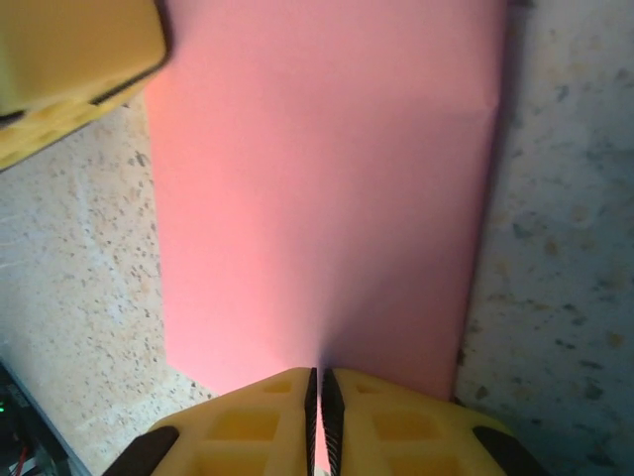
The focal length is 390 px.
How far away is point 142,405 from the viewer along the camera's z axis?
179mm

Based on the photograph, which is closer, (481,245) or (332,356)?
(481,245)

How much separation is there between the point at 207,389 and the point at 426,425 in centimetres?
9.0

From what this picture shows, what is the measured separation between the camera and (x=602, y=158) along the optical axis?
0.159 ft

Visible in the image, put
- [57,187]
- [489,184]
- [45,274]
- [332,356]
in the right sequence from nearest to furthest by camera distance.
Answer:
[489,184] → [332,356] → [57,187] → [45,274]

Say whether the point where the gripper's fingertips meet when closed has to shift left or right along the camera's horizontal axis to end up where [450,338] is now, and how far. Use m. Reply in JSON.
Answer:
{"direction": "right", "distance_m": 0.022}

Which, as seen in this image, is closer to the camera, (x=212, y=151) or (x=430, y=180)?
(x=430, y=180)

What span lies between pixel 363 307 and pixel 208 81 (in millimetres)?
63

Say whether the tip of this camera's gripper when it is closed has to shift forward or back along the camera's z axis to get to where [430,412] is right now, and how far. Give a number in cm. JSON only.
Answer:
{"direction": "back", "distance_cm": 2.5}

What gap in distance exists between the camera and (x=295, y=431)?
0.062 m

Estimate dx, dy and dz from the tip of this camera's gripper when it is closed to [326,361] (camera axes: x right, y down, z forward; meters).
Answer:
(0.001, -0.006, 0.000)

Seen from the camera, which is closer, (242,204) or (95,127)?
(242,204)

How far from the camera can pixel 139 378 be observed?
17.2 centimetres

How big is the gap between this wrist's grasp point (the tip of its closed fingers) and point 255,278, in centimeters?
3.2

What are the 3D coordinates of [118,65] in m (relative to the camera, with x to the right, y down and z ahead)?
(-0.043, -0.038, 0.082)

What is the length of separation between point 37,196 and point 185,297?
124 mm

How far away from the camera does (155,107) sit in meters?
0.106

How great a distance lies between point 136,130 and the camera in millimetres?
116

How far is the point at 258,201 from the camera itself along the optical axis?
0.303 ft

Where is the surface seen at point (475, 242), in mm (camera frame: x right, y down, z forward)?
(25, 0, 62)

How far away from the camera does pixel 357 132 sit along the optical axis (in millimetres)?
71

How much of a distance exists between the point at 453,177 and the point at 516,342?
29 mm

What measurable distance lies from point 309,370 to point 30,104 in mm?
76

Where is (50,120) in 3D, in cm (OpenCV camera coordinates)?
(-6.1, -2.8, 8.7)

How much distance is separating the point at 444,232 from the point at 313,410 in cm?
4.7

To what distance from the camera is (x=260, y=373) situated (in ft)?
0.368

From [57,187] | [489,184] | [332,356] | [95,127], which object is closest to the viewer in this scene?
[489,184]
